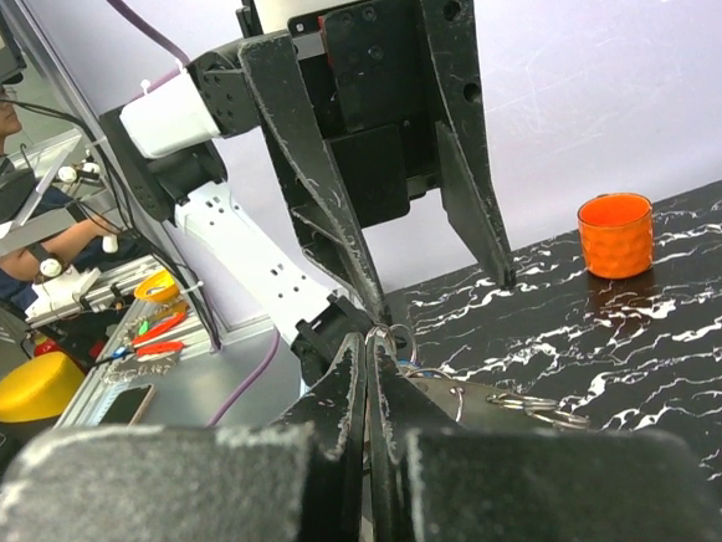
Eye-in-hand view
The surface at (554, 133) is how far from the camera?
29.9 inches
The surface at (148, 356) is how far from the camera?
36.0 inches
The surface at (244, 256) is how far from the camera?
20.6 inches
The surface at (707, 262) is how far from the camera?
23.6 inches
The surface at (429, 235) is how far from the camera?
32.7 inches
